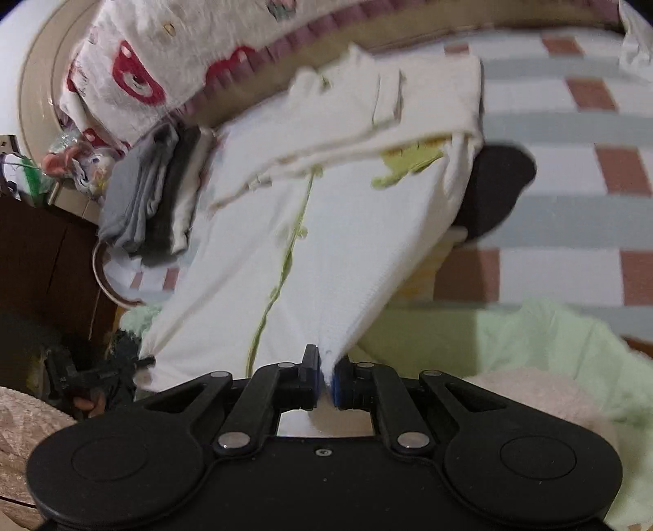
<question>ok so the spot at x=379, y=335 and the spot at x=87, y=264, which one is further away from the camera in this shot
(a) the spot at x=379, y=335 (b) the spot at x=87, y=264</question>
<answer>b</answer>
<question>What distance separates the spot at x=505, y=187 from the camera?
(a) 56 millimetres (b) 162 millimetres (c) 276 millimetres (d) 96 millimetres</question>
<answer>c</answer>
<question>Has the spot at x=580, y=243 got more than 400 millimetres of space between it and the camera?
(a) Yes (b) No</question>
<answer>b</answer>
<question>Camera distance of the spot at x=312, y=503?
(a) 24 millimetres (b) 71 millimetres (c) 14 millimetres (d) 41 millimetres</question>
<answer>d</answer>
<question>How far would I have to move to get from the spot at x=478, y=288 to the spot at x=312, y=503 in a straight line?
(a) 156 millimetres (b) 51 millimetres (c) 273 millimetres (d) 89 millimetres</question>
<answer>c</answer>
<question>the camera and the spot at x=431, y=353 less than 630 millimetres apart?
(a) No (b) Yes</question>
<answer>b</answer>
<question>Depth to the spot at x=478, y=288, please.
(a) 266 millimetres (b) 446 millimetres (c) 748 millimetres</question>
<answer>a</answer>
